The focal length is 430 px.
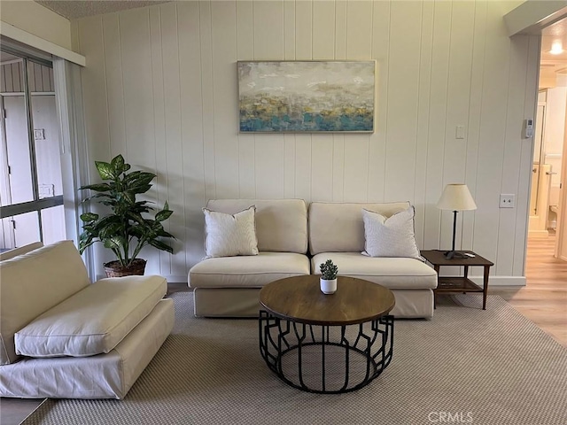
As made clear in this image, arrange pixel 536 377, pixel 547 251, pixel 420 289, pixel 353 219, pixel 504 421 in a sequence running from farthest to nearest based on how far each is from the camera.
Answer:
pixel 547 251, pixel 353 219, pixel 420 289, pixel 536 377, pixel 504 421

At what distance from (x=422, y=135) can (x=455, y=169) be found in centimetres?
46

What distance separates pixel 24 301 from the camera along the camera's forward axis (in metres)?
2.25

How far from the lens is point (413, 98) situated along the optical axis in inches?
157

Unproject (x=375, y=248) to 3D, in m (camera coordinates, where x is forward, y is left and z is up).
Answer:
(3.54, -0.75, -0.30)

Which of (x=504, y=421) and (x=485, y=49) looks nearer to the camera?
(x=504, y=421)

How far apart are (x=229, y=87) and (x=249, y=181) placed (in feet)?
2.97

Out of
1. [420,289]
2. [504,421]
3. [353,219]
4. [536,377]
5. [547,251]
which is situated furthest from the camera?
[547,251]

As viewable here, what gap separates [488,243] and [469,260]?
718 millimetres

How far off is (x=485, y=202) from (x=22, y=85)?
13.6 ft

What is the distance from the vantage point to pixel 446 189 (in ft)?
12.2

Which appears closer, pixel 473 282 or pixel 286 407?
pixel 286 407

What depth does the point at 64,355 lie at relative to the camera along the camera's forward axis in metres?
2.17

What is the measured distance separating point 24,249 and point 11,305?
0.60 metres

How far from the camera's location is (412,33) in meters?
3.90

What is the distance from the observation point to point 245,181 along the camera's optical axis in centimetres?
414

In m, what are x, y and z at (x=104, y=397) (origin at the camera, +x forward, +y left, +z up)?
(2.21, 0.92, -0.95)

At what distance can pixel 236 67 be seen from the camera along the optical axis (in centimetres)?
400

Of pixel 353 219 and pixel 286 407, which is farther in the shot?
pixel 353 219

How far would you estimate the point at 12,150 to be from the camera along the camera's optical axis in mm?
3352

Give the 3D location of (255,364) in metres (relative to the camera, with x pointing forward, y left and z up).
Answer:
(2.61, 0.17, -0.92)

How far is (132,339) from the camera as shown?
93.4 inches

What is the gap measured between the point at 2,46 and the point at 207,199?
2.00m
